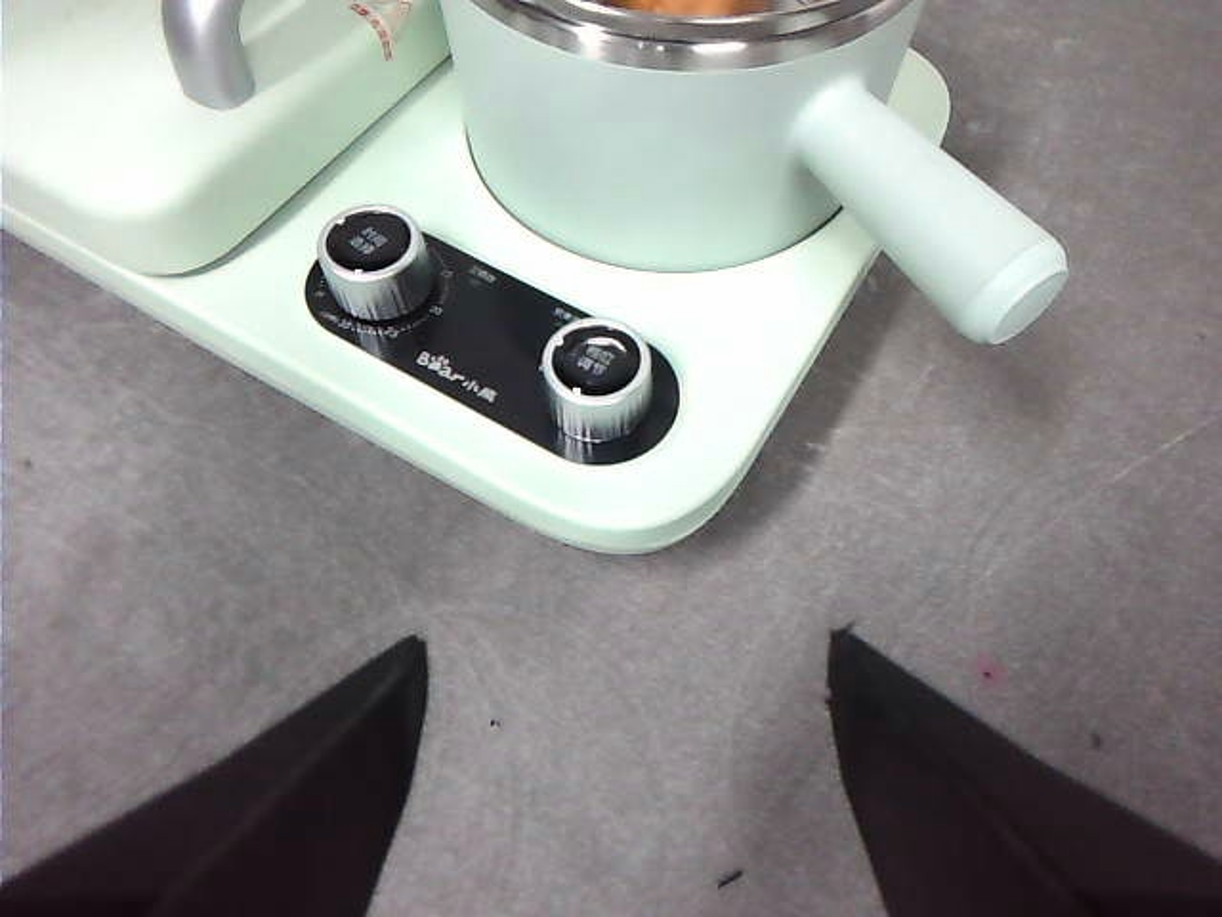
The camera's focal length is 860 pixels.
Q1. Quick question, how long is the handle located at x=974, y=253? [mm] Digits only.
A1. 87

